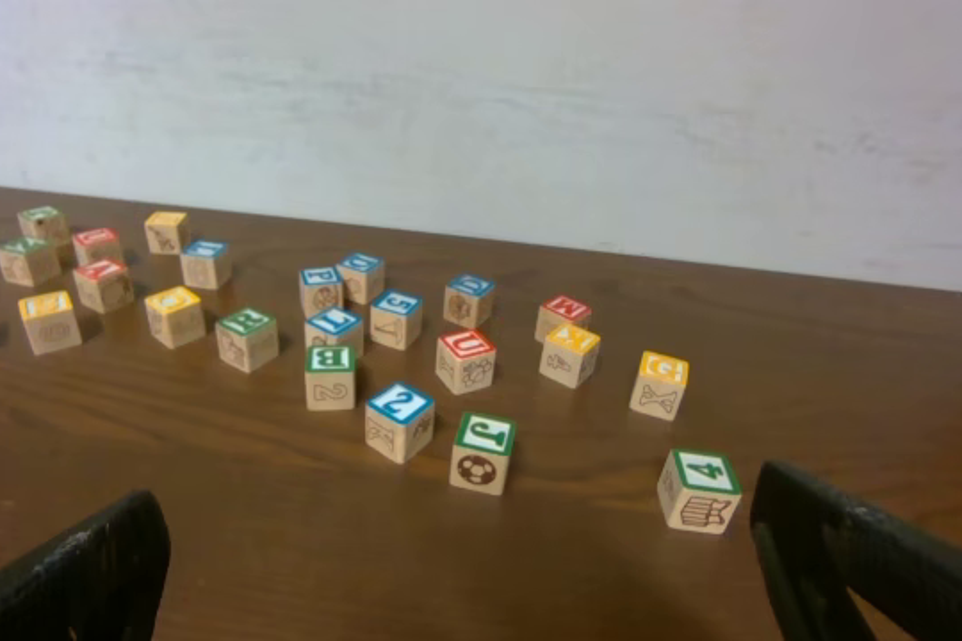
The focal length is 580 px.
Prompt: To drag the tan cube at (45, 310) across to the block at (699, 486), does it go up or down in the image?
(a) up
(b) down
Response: b

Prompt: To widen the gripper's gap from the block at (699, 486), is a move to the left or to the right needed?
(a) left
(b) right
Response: a

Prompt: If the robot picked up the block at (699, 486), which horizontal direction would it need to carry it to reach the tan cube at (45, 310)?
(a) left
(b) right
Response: a

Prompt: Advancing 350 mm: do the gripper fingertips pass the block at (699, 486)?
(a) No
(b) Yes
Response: b

